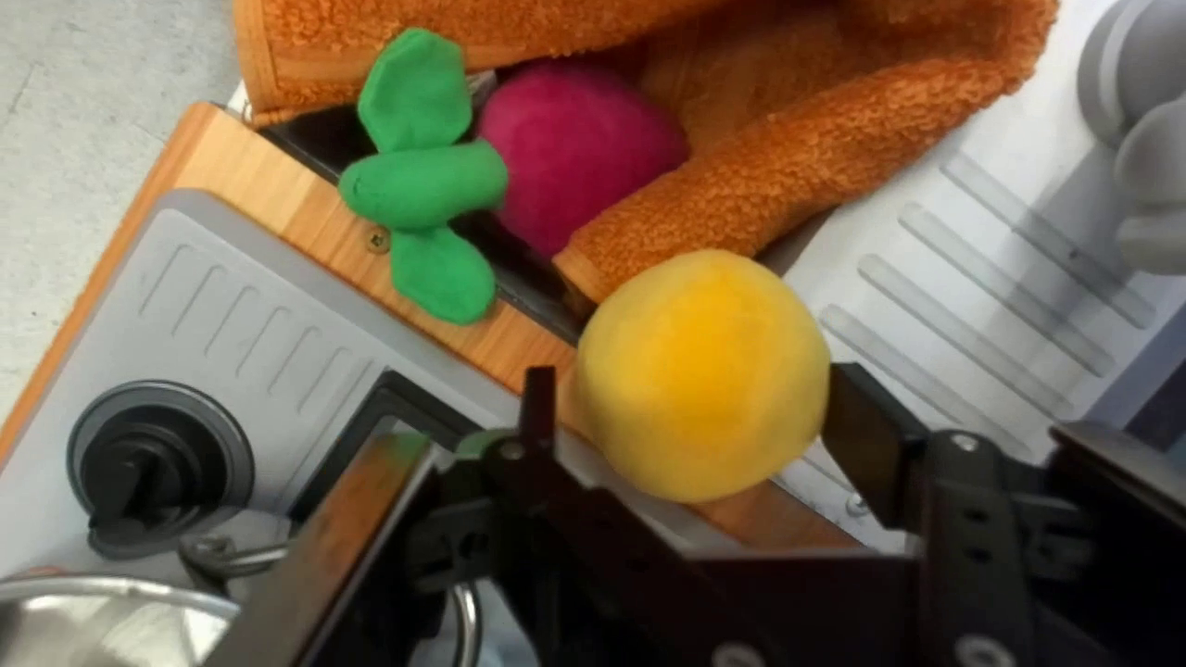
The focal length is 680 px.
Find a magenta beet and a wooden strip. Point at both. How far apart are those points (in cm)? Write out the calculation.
Magenta beet: pixel (574, 140), depth ≈ 19.4 cm
Wooden strip: pixel (278, 200), depth ≈ 19.0 cm
Gap in the image plane ≈ 8.5 cm
Depth gap = 19.4 - 19.0 = 0.4 cm
Straight-line distance = √(gap in the image plane² + depth gap²) = √(8.5² + 0.4²) = 8.5 cm
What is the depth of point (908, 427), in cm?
13.4
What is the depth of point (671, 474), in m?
0.155
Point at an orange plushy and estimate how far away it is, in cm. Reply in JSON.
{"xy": [704, 371], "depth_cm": 14.8}
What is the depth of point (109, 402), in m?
0.186
